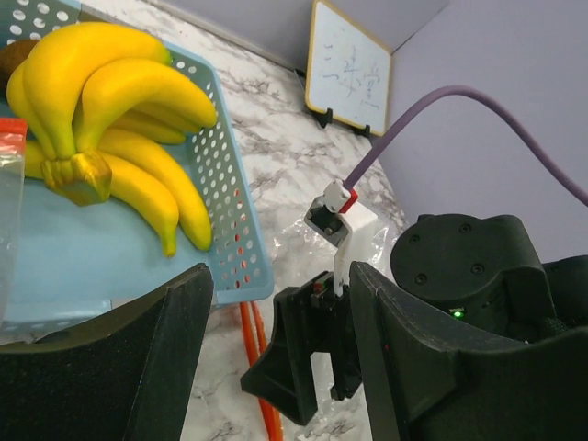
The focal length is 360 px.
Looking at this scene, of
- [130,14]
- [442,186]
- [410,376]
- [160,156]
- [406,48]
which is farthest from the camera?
[406,48]

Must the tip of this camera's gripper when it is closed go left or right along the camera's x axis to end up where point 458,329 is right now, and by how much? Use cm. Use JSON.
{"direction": "right", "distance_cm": 4.3}

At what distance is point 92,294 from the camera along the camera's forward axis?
296 millimetres

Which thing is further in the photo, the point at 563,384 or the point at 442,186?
the point at 442,186

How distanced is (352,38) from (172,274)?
0.652 m

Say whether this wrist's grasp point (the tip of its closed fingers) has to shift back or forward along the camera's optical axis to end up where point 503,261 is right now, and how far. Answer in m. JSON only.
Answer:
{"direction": "forward", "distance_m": 0.020}

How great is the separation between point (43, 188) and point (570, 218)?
2.598ft

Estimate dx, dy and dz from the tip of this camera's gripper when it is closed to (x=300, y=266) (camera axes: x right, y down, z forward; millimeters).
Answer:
(12, 38, 345)

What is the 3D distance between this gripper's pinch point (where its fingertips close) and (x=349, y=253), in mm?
125

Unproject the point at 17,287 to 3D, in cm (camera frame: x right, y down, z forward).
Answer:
(-20.7, 4.6, 26.4)

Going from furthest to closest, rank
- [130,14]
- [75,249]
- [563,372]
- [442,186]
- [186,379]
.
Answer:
[442,186], [130,14], [75,249], [186,379], [563,372]

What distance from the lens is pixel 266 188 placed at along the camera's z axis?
52.4cm

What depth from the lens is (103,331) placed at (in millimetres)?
78

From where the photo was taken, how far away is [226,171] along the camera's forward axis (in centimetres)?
38.6

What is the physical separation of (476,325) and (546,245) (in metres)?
0.618

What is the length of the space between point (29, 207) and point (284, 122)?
1.436 feet

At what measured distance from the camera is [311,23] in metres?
0.679

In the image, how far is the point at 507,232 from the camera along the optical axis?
0.178 m

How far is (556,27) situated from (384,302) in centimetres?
83.0

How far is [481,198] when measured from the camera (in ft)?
2.457

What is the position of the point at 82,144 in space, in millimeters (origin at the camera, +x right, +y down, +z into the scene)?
(-163, -61, 270)

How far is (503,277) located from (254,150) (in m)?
0.435

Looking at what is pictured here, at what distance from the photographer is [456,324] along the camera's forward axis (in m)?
0.083

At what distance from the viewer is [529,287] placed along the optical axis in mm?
173

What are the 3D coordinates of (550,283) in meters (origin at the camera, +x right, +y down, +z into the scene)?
(0.154, 0.035, 0.216)

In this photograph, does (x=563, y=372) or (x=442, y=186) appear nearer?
(x=563, y=372)
